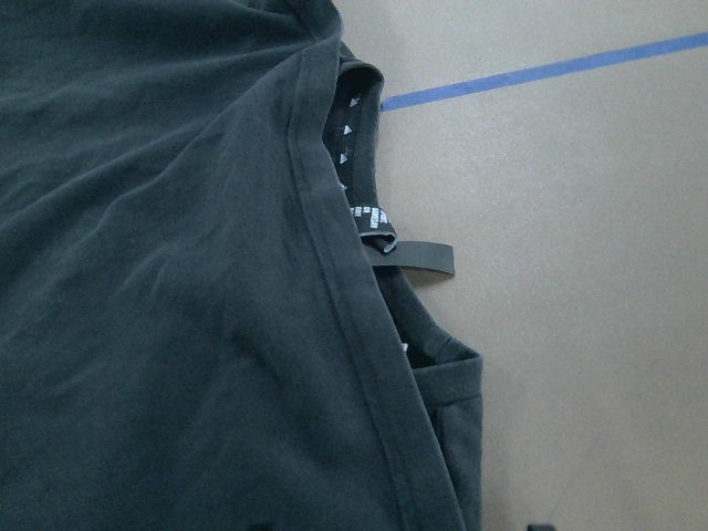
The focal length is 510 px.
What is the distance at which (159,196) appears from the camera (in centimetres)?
27.7

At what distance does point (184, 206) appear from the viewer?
272 mm

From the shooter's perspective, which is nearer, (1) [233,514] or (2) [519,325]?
(1) [233,514]

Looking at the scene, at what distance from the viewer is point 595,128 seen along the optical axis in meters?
0.276

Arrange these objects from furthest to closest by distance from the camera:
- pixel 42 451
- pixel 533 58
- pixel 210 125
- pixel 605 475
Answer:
pixel 533 58, pixel 210 125, pixel 42 451, pixel 605 475

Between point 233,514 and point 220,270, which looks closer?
point 233,514

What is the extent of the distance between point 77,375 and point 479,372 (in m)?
0.187

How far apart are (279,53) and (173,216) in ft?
0.396

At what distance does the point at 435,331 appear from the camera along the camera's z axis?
0.764 feet

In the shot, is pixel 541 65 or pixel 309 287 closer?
pixel 309 287

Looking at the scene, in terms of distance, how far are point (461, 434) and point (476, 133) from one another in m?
0.163

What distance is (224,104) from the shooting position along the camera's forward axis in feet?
1.005

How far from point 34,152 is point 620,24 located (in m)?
0.362

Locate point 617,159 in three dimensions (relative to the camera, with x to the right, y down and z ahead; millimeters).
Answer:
(136, -54, 265)

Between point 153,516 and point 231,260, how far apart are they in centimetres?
11.3

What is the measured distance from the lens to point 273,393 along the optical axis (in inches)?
8.71

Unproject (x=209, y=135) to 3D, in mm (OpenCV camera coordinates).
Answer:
(-80, -71, 282)

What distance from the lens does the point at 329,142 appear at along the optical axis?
295mm

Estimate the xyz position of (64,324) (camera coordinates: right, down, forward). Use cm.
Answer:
(-14.6, 3.1, 25.7)

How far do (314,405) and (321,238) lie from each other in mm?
79

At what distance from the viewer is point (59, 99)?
32.9 cm

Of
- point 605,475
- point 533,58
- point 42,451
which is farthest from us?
point 533,58

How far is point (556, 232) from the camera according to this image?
0.251 metres
